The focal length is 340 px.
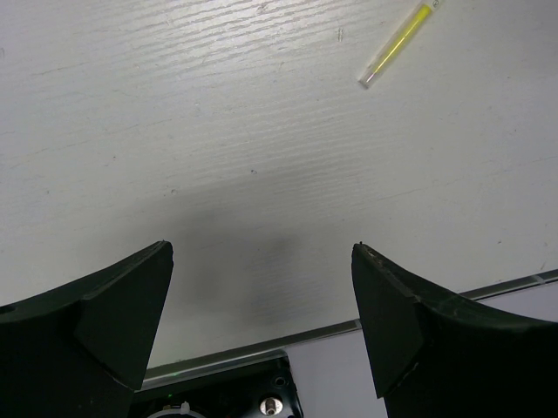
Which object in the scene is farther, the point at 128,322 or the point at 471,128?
the point at 471,128

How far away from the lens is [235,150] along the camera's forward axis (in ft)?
0.723

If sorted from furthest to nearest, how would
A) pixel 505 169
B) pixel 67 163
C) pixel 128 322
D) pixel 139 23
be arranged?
pixel 505 169 > pixel 67 163 > pixel 139 23 > pixel 128 322

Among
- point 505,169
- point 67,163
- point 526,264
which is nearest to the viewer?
point 67,163

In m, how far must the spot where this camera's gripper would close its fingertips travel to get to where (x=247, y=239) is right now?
0.091

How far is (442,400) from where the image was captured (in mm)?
72

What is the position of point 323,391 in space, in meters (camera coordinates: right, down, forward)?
(0.043, 0.151, 0.287)

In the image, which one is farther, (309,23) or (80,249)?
(80,249)

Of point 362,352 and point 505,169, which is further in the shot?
point 362,352

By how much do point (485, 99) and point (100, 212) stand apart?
0.264 m

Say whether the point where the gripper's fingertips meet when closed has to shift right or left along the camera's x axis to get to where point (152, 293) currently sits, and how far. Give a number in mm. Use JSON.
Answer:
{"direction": "left", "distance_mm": 39}

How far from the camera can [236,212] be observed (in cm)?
23.3

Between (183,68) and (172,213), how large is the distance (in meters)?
0.092

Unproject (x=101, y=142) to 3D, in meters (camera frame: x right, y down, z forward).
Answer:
(-0.107, -0.044, 0.213)

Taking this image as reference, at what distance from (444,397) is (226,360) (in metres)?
0.227

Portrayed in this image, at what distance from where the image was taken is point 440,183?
23.8 cm

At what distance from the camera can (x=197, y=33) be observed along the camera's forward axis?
0.649 feet

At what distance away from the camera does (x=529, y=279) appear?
26.9 cm

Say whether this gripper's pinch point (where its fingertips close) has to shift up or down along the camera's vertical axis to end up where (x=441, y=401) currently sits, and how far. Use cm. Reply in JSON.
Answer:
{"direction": "down", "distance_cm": 2.4}

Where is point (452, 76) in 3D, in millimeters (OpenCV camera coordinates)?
(115, -87, 216)

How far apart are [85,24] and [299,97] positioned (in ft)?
0.425

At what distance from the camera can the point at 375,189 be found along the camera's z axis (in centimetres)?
23.5

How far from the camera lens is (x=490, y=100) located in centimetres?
22.3

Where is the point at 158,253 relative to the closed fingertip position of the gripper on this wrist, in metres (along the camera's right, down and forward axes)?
(-0.039, -0.001, -0.017)

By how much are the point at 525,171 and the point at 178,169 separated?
24.1cm

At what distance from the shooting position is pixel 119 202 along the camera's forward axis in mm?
225

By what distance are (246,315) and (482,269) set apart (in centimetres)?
18.5
